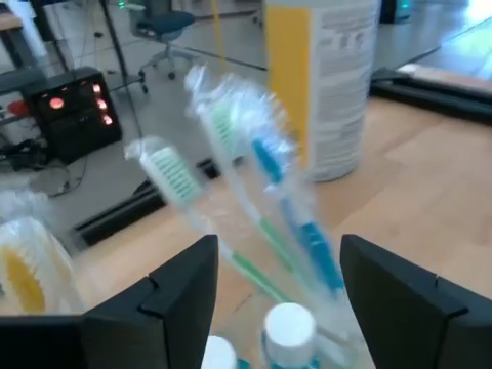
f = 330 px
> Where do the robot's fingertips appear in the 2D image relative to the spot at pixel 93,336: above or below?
above
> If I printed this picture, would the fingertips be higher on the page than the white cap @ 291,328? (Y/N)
Y
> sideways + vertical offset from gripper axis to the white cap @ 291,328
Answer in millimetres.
9 millimetres right; 53 millimetres down
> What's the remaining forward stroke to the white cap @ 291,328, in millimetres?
approximately 20 millimetres
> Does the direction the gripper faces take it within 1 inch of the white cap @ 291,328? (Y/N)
N
